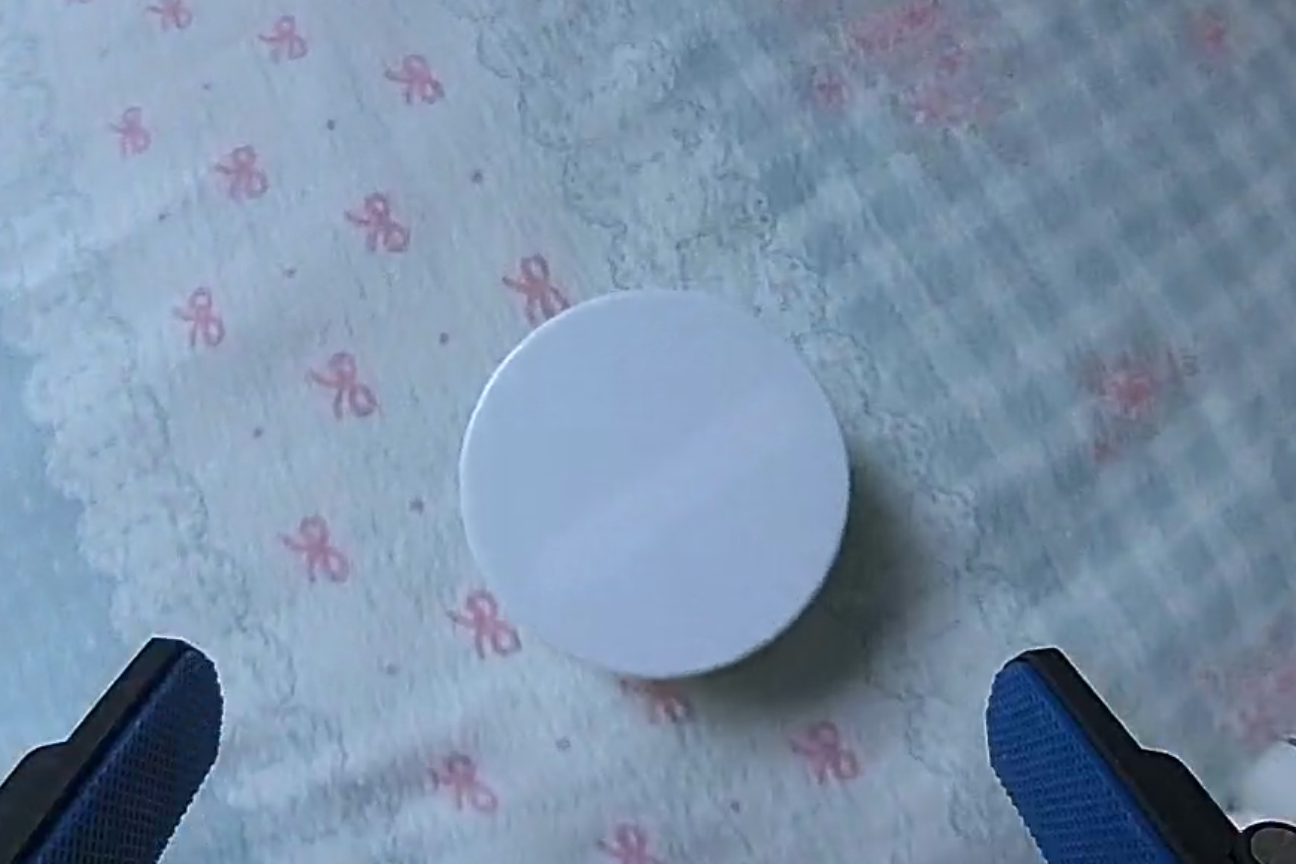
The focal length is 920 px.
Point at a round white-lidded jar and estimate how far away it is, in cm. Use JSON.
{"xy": [656, 483], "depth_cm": 14.6}
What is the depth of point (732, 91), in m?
0.193
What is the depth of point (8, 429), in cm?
18.9
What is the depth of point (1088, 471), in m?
0.177
